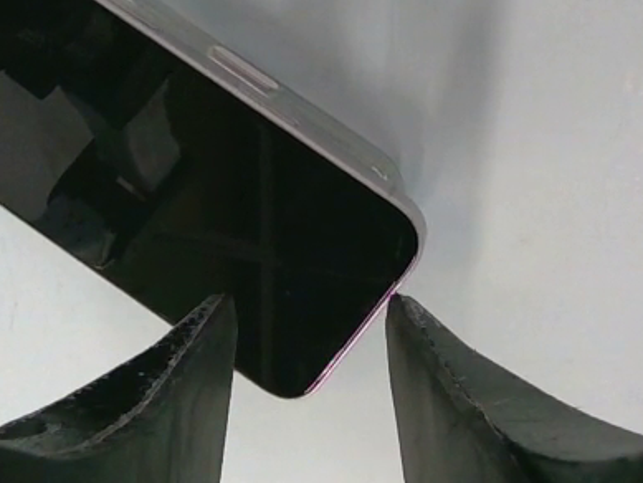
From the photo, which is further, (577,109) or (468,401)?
(577,109)

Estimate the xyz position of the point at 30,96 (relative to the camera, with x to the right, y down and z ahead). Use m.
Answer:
(-0.081, -0.041, 0.181)

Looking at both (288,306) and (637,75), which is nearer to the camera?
(637,75)

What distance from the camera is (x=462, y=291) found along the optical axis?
18.4cm

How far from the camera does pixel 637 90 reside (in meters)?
0.152

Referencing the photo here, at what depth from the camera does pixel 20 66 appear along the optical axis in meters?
0.177

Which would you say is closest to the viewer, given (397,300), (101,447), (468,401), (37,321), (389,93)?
(101,447)

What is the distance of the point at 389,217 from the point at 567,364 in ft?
0.222

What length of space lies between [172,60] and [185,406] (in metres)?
0.100

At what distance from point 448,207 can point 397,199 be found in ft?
0.055

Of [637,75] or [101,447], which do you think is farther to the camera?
[637,75]

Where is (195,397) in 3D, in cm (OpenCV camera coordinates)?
(-2.0, 2.4, 10.4)

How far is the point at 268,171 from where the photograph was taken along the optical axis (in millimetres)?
170

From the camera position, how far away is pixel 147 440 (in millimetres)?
77

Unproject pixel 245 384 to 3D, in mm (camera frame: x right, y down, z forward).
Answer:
(-25, 46, 217)

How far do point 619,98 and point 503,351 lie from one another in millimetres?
75

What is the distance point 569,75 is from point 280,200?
0.077 m

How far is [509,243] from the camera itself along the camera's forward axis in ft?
0.573

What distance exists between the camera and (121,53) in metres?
0.168

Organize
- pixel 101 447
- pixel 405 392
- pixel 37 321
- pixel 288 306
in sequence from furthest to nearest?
pixel 37 321, pixel 288 306, pixel 405 392, pixel 101 447

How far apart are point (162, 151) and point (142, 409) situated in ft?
0.341

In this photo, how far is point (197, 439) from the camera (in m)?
0.106

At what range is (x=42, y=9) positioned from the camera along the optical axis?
169mm
